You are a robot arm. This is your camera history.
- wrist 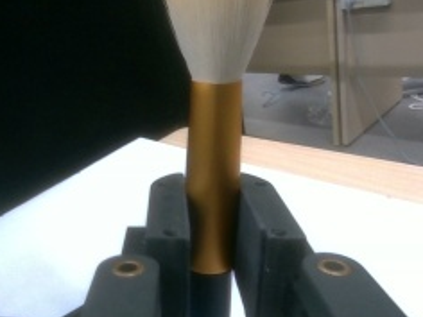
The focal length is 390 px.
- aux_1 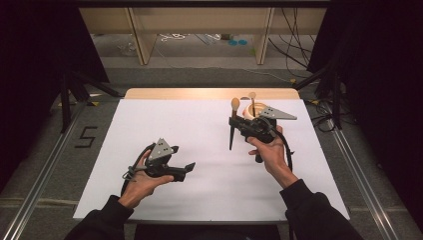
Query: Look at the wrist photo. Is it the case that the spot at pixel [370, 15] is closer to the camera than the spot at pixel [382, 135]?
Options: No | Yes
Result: Yes
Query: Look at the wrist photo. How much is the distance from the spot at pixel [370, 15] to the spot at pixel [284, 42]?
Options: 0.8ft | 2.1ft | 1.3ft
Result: 1.3ft
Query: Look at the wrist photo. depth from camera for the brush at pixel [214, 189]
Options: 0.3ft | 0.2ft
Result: 0.3ft
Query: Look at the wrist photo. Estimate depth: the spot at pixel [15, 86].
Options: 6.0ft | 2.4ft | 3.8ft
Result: 3.8ft
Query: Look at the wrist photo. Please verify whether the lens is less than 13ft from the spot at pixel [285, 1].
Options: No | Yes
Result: Yes
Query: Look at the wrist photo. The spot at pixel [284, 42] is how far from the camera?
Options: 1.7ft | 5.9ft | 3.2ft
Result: 5.9ft
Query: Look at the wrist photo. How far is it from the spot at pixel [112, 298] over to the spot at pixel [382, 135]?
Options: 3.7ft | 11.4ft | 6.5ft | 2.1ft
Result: 6.5ft
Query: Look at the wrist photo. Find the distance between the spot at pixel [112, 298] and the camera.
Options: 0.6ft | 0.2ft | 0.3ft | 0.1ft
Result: 0.2ft
